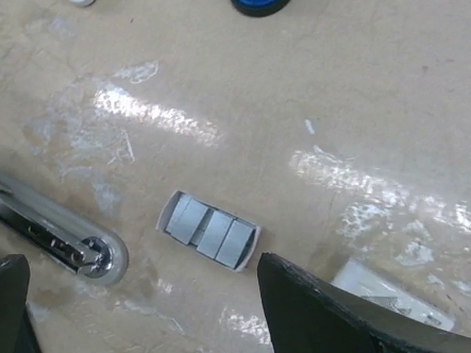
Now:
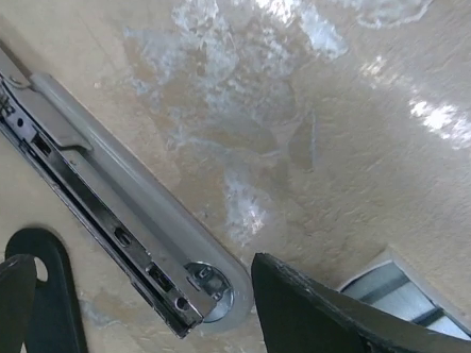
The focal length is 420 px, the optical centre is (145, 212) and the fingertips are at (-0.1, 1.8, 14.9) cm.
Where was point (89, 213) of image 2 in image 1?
[13, 225]
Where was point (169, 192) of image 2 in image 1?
[65, 205]
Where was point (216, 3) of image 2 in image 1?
[64, 94]
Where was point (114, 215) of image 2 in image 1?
[29, 220]
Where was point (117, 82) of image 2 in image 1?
[22, 151]
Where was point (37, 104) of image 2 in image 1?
out of view
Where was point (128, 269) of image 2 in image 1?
[41, 250]
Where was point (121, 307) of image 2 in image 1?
[53, 297]
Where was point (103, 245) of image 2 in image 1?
[24, 241]
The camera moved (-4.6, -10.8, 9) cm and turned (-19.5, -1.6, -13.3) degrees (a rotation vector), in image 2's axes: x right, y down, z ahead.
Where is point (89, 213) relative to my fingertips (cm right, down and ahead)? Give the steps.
Same point in image 1: (13, 225)
Lens distortion: small
Corrected for the turn = (13, 225) rotated by (19.5, 1.6, 13.3) degrees = (36, 48)
Shift in y = 48 - 213 = -165 px
Pixels from centre = 48 - 212 = -164 px
Depth = (focal length * move down - pixels from centre * move ahead) / shift = (420 * (-10.8) - (-164) * 9) / (-165) = (-4536 - (-1476)) / (-165) = -3060 / (-165) = 18.5 cm
Right of the camera = (x - centre x) * depth / focal length = (89 - 145) * 18.5 / 420 = -2.5 cm
Down from the camera = (y - centre y) * depth / focal length = (213 - 212) * 18.5 / 420 = 0.0 cm
Offset = (right, down, depth) - fingertips = (-2.5, 0.0, 18.5) - (-0.1, 1.8, 14.9) = (-2.4, -1.8, 3.6) cm
Between the fingers? no
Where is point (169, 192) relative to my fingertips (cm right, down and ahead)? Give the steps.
Same point in image 1: (65, 205)
Lens distortion: small
Corrected for the turn = (65, 205) rotated by (19.5, 1.6, 13.3) degrees = (93, 38)
Shift in y = 38 - 192 = -154 px
Pixels from centre = 38 - 212 = -174 px
Depth = (focal length * move down - pixels from centre * move ahead) / shift = (420 * (-10.8) - (-174) * 9) / (-154) = (-4536 - (-1566)) / (-154) = -2970 / (-154) = 19.3 cm
Right of the camera = (x - centre x) * depth / focal length = (169 - 145) * 19.3 / 420 = 1.1 cm
Down from the camera = (y - centre y) * depth / focal length = (192 - 212) * 19.3 / 420 = -0.9 cm
Offset = (right, down, depth) - fingertips = (1.1, -0.9, 19.3) - (-0.1, 1.8, 14.9) = (1.2, -2.7, 4.4) cm
Between the fingers? no
